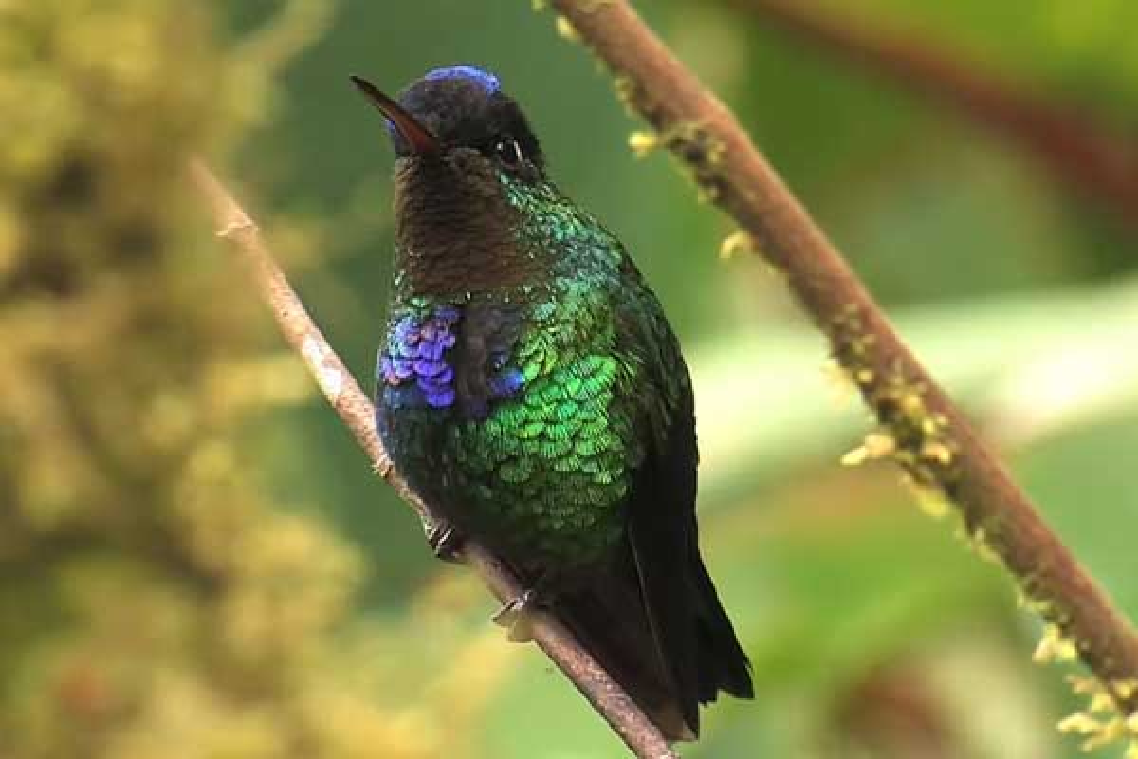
Q1. What width must the gripper clear to close on the hummingbird at pixel (545, 397)?
A1. approximately 3.9 cm

